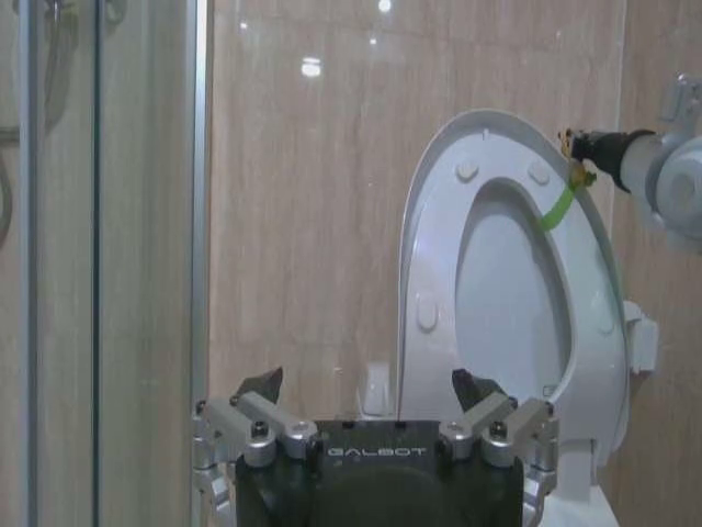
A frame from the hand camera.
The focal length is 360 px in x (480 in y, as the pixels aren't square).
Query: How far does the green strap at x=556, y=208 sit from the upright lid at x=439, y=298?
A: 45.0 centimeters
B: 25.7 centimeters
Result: B: 25.7 centimeters
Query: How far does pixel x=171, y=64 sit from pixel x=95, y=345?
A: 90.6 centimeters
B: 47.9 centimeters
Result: B: 47.9 centimeters
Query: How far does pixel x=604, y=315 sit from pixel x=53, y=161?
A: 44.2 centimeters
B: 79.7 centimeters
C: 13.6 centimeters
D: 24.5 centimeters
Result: B: 79.7 centimeters
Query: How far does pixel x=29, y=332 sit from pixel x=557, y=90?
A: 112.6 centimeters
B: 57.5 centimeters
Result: A: 112.6 centimeters
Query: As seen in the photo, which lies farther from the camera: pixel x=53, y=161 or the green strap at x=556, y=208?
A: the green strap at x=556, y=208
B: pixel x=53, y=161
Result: A: the green strap at x=556, y=208
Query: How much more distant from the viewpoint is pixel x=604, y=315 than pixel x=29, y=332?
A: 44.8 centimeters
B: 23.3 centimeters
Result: B: 23.3 centimeters
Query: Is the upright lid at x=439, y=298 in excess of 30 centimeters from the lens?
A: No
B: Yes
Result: B: Yes
